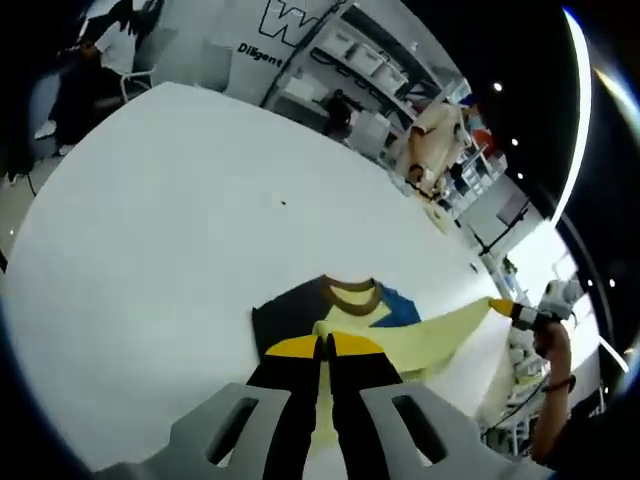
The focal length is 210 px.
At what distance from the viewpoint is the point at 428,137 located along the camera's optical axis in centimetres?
119.1

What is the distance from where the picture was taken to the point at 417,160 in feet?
4.153

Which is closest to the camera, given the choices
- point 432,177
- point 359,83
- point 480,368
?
point 480,368

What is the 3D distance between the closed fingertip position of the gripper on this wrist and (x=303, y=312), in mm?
145

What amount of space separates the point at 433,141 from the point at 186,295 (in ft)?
4.944

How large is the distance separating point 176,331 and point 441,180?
1665mm

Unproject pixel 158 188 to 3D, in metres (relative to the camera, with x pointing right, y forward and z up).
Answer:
(-0.255, 0.244, 0.078)

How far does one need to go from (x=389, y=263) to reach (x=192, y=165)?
18.44 inches

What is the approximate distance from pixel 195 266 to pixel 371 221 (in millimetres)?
461

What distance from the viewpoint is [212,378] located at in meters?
0.154

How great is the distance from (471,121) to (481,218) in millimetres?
3864

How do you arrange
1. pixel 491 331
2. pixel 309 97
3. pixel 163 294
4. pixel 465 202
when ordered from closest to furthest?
pixel 163 294 < pixel 491 331 < pixel 309 97 < pixel 465 202

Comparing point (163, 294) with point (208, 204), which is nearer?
point (163, 294)

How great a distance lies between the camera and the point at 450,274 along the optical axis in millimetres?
718

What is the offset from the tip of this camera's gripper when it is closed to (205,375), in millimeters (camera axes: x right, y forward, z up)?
(-114, 27, -82)

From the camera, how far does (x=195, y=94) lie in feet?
1.667

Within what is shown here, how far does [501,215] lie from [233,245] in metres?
2.464

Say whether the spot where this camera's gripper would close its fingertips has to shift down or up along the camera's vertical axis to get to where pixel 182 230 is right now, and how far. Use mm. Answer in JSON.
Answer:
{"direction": "up", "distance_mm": 63}

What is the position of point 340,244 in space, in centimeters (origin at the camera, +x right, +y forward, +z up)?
(3.1, 42.0, -0.9)

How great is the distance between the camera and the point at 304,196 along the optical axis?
1.501 ft

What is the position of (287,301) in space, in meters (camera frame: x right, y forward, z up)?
(-0.047, 0.257, -0.078)

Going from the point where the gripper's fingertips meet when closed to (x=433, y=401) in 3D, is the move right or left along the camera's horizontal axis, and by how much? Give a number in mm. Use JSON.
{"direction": "right", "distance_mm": 38}

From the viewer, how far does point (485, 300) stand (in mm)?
286

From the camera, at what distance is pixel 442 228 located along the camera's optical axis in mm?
1062

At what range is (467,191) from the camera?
151.95 inches

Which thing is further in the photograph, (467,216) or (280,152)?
(467,216)
